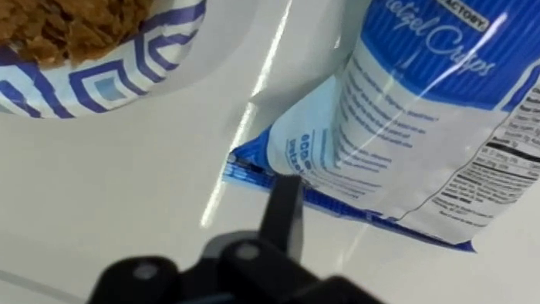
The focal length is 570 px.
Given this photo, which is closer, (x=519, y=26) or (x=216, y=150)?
(x=519, y=26)

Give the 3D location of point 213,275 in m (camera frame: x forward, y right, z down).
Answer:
(0.117, -0.011, 0.025)

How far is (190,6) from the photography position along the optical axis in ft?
0.73

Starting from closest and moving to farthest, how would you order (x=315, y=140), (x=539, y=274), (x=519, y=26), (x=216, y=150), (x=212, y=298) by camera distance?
(x=212, y=298)
(x=519, y=26)
(x=315, y=140)
(x=216, y=150)
(x=539, y=274)

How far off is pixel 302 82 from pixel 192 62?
0.172 feet

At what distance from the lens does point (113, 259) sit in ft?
1.17

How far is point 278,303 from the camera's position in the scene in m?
0.10

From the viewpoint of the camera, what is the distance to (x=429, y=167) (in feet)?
0.77

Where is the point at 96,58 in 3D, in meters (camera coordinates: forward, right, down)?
(0.260, -0.075, -0.041)

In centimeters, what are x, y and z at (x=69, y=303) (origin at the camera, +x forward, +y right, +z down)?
(38.2, -12.5, 9.6)

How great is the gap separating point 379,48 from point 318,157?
0.07 m

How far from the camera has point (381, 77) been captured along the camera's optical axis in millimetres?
207

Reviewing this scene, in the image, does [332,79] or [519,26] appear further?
[332,79]

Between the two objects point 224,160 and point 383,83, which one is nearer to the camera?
point 383,83

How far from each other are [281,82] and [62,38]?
98 mm

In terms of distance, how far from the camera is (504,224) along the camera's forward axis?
0.31 metres

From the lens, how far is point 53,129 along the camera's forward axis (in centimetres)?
30.7

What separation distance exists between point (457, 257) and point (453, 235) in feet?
0.18

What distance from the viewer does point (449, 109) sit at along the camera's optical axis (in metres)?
0.21

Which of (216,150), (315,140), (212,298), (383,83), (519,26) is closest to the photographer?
(212,298)

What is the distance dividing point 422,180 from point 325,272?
4.83 inches

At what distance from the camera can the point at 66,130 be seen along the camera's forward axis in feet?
1.01

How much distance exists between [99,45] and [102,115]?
5.0 cm
